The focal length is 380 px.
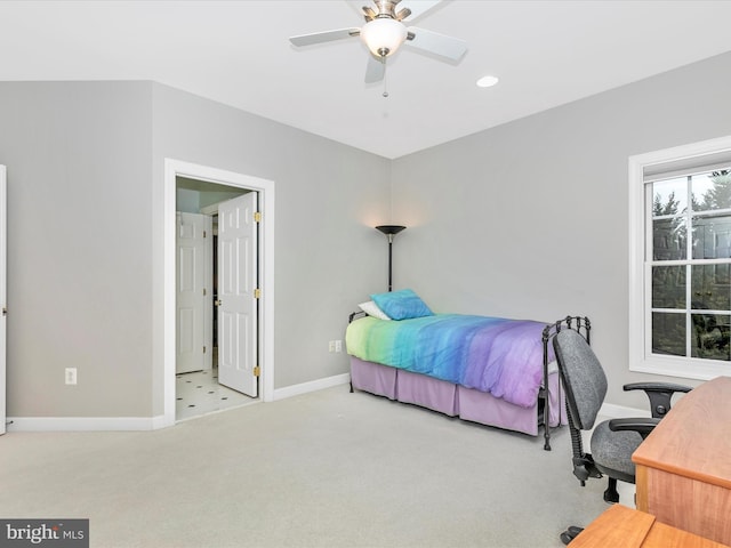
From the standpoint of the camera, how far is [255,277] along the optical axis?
12.4 ft

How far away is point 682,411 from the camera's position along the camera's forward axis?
133cm

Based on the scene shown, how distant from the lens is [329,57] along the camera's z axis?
8.95 feet

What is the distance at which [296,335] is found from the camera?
398 centimetres

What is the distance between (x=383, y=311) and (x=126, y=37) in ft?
9.84

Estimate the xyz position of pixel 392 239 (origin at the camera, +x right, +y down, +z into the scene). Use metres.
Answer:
(0.35, -0.45, 4.94)

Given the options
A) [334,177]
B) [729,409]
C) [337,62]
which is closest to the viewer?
[729,409]

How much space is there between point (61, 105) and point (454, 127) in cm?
349

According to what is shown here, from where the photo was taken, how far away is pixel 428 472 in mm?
2344

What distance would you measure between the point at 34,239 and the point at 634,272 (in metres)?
4.76

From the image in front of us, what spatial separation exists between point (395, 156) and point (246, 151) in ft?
6.73

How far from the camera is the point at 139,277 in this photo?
3.07 meters

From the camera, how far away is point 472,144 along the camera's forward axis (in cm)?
418

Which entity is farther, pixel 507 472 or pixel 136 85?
pixel 136 85

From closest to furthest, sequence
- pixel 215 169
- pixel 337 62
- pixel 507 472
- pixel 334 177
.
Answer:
pixel 507 472 → pixel 337 62 → pixel 215 169 → pixel 334 177

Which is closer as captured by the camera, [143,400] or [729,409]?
[729,409]

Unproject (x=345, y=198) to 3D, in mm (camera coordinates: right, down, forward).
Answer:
(-233, -884, 4457)

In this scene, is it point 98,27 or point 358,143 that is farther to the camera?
point 358,143

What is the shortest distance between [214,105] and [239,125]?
26cm

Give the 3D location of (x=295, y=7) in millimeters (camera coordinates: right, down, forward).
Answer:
(-407, -1544, 2217)

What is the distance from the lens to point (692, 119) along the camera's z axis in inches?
112

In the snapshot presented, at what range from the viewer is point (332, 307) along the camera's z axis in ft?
14.2

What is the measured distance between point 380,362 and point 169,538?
2.21 metres
